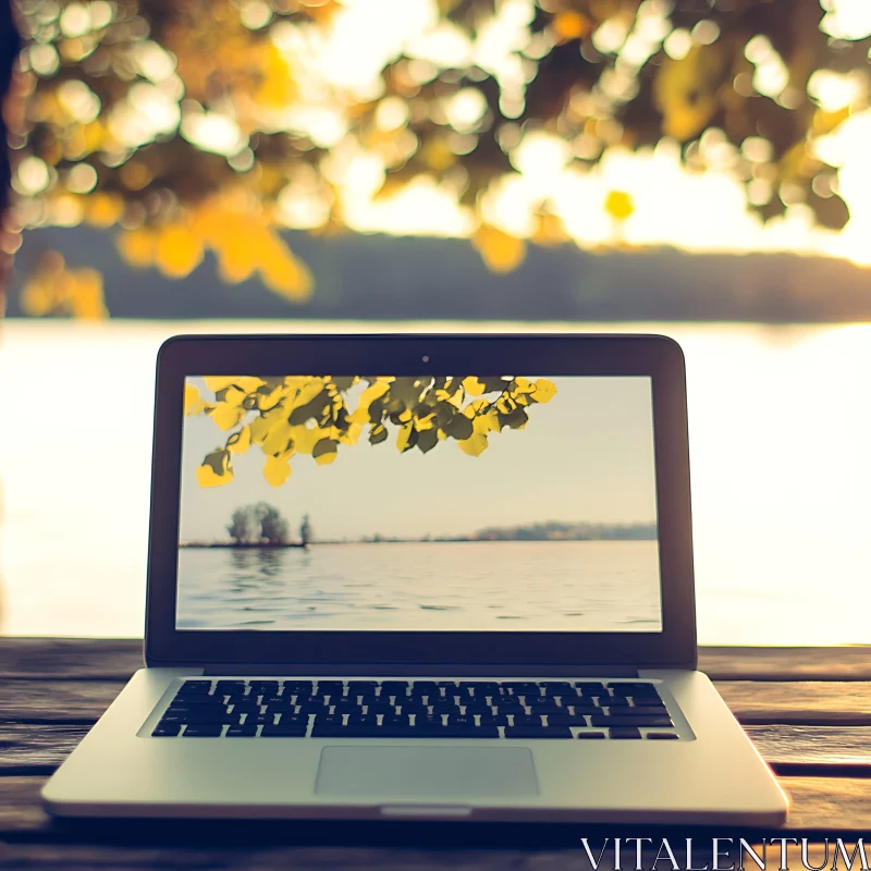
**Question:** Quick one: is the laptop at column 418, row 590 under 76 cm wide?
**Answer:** yes

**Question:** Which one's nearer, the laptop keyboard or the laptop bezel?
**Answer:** the laptop keyboard

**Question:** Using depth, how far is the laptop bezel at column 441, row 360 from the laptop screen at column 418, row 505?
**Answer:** approximately 9.4 cm

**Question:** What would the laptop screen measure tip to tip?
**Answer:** approximately 28.7 cm

